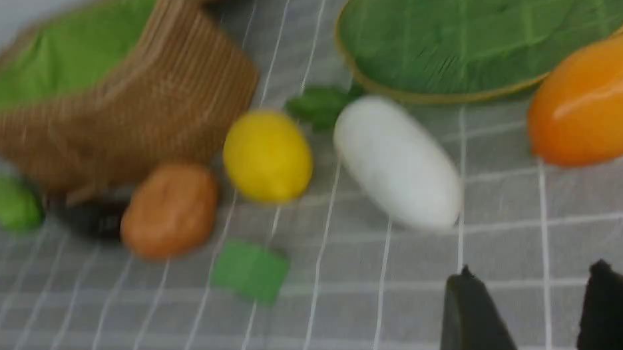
The depth at the surface at column 145, row 278 is 492mm.
A straight line from the surface at column 145, row 278 to the surface at column 264, row 210 would be 118mm long.
From the lens, the surface at column 264, row 210 is about 467mm away.
The estimated distance from the surface at column 290, row 251 to the surface at column 528, row 212 is 163mm.
The distance separating the surface at column 213, row 64 and the surface at column 37, row 243 is roughly 267mm.
From the lens, the surface at column 528, row 212 is about 353mm away.
In this photo, of the surface at column 103, row 141 and the surface at column 290, row 251, the more distant one is the surface at column 103, row 141.
The camera sees the surface at column 213, row 64 at a depth of 527mm.
